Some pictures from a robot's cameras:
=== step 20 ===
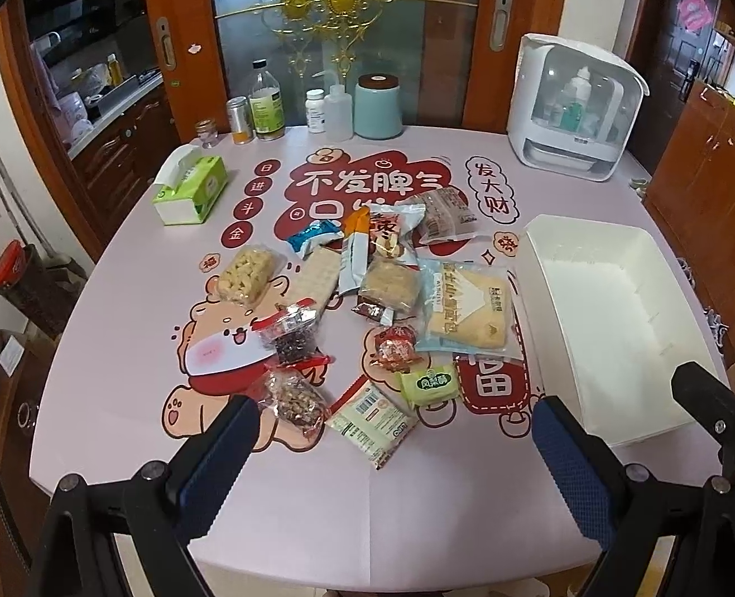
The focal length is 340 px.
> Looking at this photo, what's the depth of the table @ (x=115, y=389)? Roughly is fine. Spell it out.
thirty-seven centimetres
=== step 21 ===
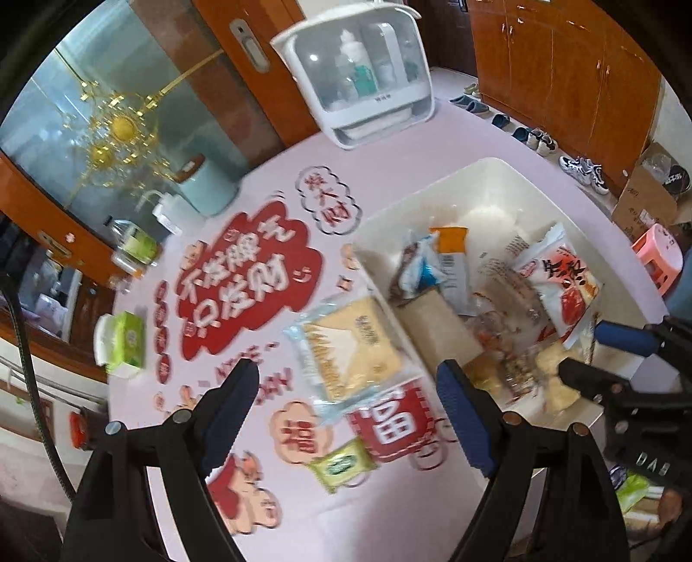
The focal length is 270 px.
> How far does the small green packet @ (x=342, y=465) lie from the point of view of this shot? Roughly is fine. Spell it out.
twenty-six centimetres
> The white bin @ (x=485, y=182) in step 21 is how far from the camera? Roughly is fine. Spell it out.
thirty-two centimetres
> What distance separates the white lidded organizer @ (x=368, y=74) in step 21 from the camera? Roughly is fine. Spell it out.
thirty-nine centimetres
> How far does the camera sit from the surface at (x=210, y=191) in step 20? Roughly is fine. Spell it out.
fifty-six centimetres
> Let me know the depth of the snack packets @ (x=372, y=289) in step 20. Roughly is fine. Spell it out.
forty centimetres
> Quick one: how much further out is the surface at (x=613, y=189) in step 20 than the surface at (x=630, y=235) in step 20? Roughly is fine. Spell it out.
twenty centimetres
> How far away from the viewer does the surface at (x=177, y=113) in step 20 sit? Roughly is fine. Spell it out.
seventy-five centimetres
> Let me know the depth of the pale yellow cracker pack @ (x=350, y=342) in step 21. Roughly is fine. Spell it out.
thirty-one centimetres
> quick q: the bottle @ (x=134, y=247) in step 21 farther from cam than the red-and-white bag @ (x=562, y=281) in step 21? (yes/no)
yes
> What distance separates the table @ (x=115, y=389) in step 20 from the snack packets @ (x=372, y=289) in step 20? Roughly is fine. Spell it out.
thirty-eight centimetres
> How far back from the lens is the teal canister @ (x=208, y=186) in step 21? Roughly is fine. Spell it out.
fifty-one centimetres
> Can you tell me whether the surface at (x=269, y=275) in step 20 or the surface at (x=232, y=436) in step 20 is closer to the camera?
the surface at (x=232, y=436) in step 20
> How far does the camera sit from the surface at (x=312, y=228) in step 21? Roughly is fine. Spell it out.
forty-five centimetres
